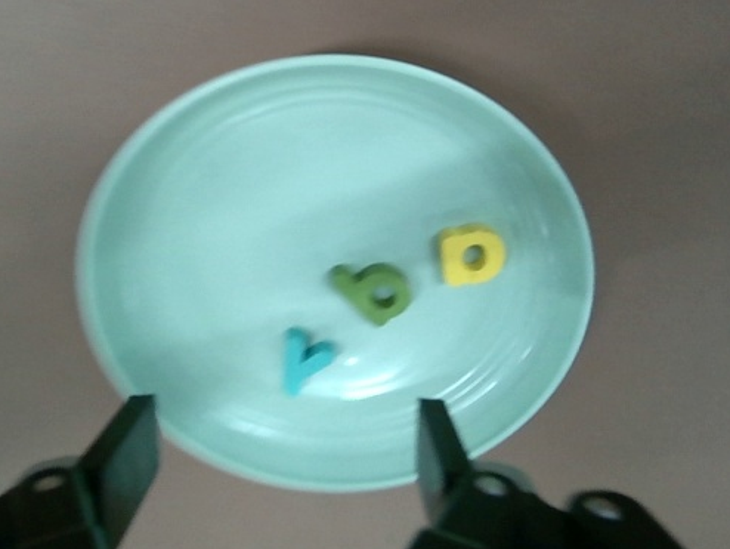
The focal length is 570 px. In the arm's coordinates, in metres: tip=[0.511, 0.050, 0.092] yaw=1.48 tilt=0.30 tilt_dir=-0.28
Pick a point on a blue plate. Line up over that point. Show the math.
Blue plate: pixel (293, 167)
Where the gripper would land: (312, 273)
Offset right in the image ≈ -0.006 m
Offset up in the image ≈ 0.048 m
Image right, in the arm's axes = (cos(yaw), sin(yaw)) = (cos(1.48), sin(1.48)) = (0.091, 0.996)
Image up, in the arm's axes = (-sin(yaw), cos(yaw)) = (-0.996, 0.091)
Move = offset right · image right + offset up · image up = -0.006 · (0.091, 0.996) + 0.048 · (-0.996, 0.091) = (-0.048, -0.002) m
Target = tip + move = (0.511, 0.050) + (-0.048, -0.002) = (0.463, 0.048) m
Distance to move = √((-0.048)² + (-0.002)²) = 0.048 m
Lined up to begin with (within 0.02 m)? 0.048 ≥ 0.02, so no
